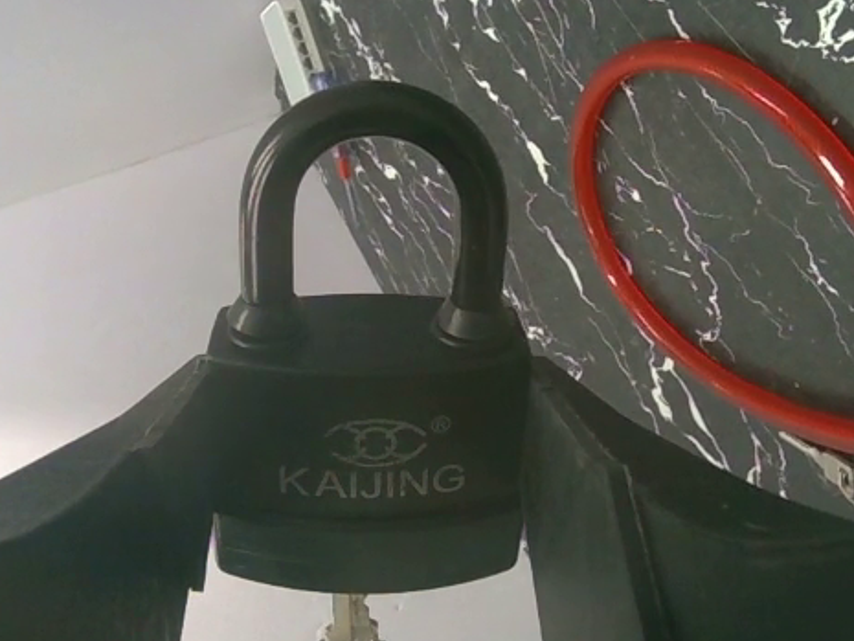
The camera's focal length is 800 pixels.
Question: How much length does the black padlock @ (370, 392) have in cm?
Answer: ~8.7 cm.

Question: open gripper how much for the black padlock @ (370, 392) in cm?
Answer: ~5.3 cm.

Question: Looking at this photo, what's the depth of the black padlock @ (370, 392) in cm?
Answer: ~12.8 cm.

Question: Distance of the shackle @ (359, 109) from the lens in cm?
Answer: ~12.0 cm.

